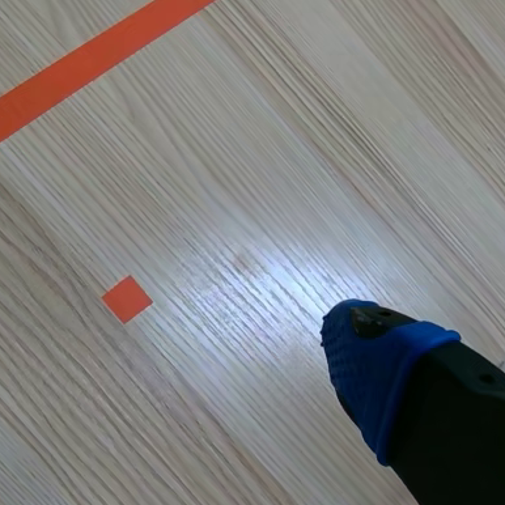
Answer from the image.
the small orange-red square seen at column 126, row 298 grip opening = 2.0 cm
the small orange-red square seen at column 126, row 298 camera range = 27.2 cm
